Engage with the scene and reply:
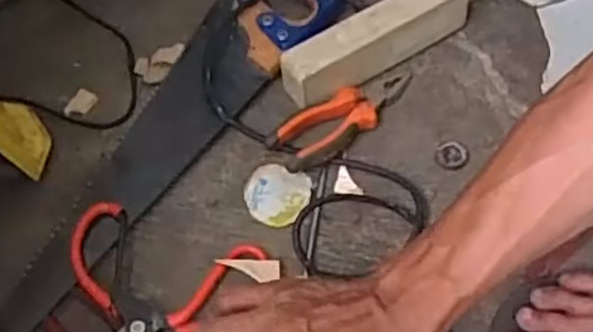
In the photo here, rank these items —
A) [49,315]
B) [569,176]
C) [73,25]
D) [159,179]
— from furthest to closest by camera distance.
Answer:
[73,25], [159,179], [49,315], [569,176]

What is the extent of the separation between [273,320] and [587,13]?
519 mm

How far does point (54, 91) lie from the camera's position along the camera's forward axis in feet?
2.43

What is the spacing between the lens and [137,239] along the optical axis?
658mm

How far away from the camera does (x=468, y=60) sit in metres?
0.75

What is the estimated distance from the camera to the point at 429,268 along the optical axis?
0.44 m

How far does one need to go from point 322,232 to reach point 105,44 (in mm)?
308

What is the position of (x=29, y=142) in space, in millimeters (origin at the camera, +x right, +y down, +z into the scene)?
(-242, -21, 678)

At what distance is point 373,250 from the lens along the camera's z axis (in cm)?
64.7

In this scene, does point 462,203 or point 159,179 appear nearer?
point 462,203

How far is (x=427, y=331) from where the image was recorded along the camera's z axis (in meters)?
0.44

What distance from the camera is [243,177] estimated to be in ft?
2.26

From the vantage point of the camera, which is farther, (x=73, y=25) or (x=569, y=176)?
(x=73, y=25)

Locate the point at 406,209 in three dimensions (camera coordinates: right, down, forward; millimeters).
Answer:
(96, 38, 655)

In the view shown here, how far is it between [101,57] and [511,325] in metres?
0.47

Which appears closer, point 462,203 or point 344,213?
point 462,203

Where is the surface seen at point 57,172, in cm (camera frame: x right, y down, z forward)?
(-22.5, 0.6, 70.5)

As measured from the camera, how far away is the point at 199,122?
70.5 centimetres

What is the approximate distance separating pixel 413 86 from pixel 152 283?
31.0 cm

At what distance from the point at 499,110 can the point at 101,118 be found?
0.39 m

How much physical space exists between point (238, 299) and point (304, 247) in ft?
0.64

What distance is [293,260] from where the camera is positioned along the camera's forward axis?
634 mm

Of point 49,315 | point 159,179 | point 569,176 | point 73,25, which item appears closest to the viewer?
point 569,176
